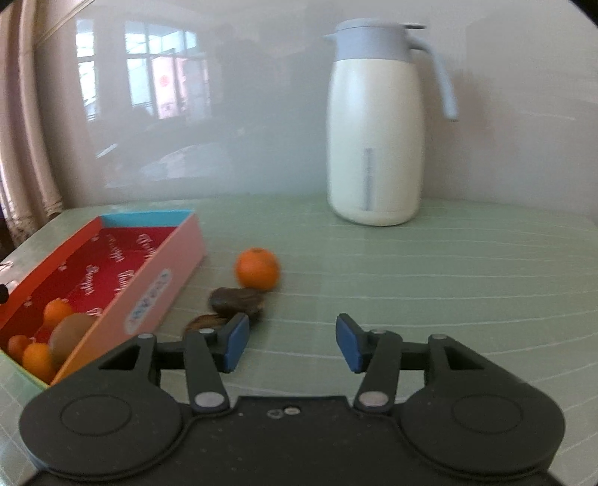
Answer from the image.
**Question:** distance from the dark wrinkled fruit @ (237, 301) to the brownish kiwi @ (71, 333)? Reply in plain English.
**Answer:** Roughly 14.1 centimeters in a straight line.

**Question:** Is the brownish kiwi @ (71, 333) nearer the camera than the tangerine @ (257, 268), or is it the reverse? Reply in plain English.
**Answer:** Closer: the brownish kiwi

**Question:** Of the spot at (89, 433) and the spot at (321, 205), which one is farther from the camera? Reply in plain English.
**Answer:** The spot at (321, 205), by depth.

**Question:** Which of the white thermos jug @ (376, 127) or the dark wrinkled fruit @ (237, 301) is the shorter distance from the camera? Reply in plain English.
**Answer:** The nearer one is the dark wrinkled fruit.

**Question:** closer one? the spot at (453, 151) / the box @ (165, 277)
Reply in plain English.
**Answer:** The nearer one is the box @ (165, 277).

**Question:** How far away does the spot at (264, 57) sit from the point where this was shot? Reply in plain English.
**Answer:** Its depth is about 36.6 centimeters.

